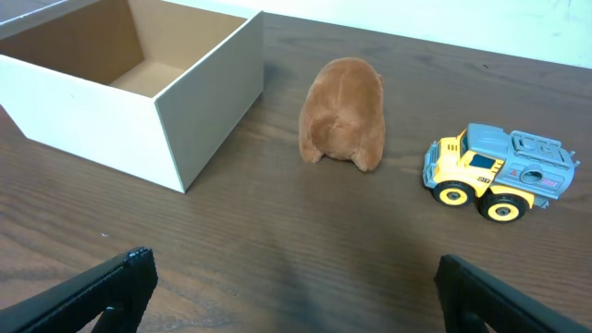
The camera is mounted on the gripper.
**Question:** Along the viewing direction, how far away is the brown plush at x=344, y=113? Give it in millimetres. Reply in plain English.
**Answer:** Looking through the camera, the brown plush at x=344, y=113 is about 266 millimetres away.

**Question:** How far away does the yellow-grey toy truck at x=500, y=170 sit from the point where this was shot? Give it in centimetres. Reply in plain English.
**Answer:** The z-distance from the camera to the yellow-grey toy truck at x=500, y=170 is 24.3 centimetres.

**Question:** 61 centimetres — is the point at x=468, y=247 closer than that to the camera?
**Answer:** Yes

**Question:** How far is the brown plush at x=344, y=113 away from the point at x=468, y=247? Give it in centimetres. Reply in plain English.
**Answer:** A string stretched from the brown plush at x=344, y=113 to the point at x=468, y=247 would measure 15.6 centimetres.

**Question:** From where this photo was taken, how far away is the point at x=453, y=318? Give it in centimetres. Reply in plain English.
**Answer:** Measured from the camera, the point at x=453, y=318 is 8.7 centimetres away.

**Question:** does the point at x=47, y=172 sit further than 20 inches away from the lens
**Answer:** No

